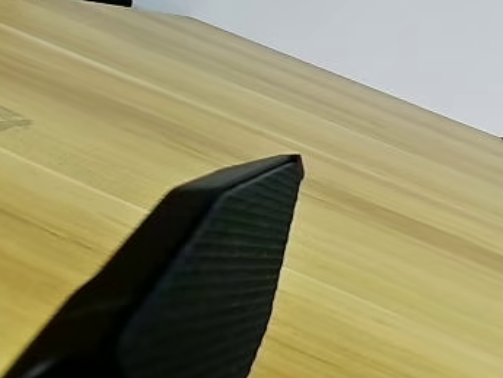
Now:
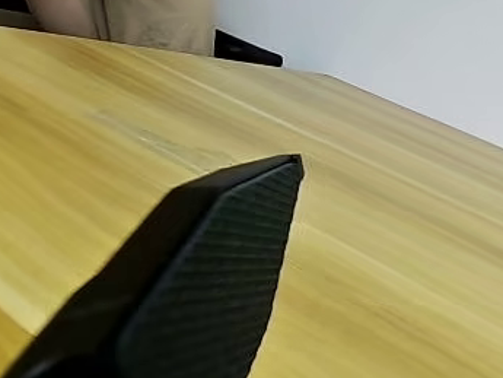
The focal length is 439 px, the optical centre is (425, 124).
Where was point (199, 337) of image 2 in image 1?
on the gripper
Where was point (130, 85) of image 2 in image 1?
out of view
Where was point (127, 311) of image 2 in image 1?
on the gripper
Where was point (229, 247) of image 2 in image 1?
on the gripper
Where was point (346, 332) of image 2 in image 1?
hidden
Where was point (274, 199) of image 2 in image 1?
on the gripper
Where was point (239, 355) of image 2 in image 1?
on the gripper
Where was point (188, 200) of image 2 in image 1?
on the gripper
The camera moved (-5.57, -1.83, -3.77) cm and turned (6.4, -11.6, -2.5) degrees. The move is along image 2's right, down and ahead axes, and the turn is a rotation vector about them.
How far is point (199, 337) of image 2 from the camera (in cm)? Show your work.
Same point in image 1: it moves with the camera, so can't triangulate
Depth ~ 6.2 cm
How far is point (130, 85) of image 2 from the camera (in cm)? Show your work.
Same point in image 1: out of view, so can't triangulate
Depth ~ 47.0 cm
